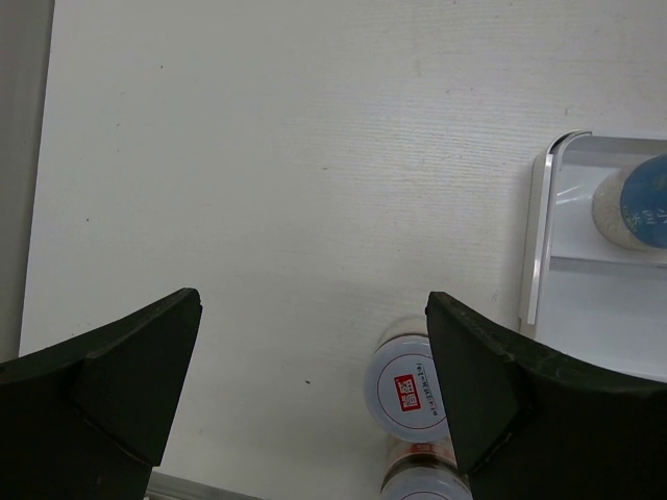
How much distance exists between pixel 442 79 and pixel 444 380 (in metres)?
0.277

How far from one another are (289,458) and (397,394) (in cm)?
16.4

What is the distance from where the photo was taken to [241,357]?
36.3cm

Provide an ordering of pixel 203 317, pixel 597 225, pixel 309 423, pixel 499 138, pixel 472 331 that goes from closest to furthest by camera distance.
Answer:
1. pixel 472 331
2. pixel 597 225
3. pixel 499 138
4. pixel 309 423
5. pixel 203 317

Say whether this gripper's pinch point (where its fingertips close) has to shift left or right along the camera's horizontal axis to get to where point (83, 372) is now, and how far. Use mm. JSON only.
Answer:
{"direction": "left", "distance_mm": 43}

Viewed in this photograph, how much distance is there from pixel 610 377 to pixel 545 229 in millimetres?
226

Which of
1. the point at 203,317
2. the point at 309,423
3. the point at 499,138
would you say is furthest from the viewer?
the point at 203,317

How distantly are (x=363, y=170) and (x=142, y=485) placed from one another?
280 millimetres

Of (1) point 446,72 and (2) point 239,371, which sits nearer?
(1) point 446,72

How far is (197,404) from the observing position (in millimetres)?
372

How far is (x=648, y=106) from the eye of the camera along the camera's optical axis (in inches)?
11.67

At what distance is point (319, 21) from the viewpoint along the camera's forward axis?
13.88 inches

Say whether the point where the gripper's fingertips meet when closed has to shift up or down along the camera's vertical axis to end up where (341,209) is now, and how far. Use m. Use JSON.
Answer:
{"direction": "up", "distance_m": 0.054}

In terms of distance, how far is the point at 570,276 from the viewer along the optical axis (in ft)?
0.982

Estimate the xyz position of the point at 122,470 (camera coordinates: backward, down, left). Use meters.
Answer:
(-0.097, 0.052, 0.049)

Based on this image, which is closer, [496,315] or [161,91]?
[496,315]

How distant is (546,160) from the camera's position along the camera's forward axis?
10.73 inches

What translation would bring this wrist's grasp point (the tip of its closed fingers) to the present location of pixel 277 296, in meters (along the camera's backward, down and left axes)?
(-0.207, 0.020, 0.036)

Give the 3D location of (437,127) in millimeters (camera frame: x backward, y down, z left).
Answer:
(-329, -102, -90)

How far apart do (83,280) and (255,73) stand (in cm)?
26.0

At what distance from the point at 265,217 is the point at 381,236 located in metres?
0.103

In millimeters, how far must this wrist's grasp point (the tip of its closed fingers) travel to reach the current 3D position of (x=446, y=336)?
50

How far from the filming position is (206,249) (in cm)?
37.2

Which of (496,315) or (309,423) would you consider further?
(309,423)

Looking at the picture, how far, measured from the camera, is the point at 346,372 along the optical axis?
34.2cm

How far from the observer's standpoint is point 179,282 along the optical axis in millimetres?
377

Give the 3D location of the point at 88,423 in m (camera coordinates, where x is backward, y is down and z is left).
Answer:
(-0.083, 0.035, 0.049)
